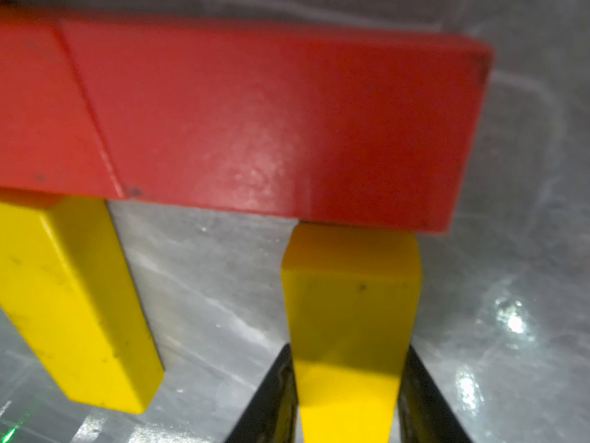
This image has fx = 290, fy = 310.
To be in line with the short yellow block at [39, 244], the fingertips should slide 2.7 inches to the left.
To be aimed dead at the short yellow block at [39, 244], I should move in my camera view up.
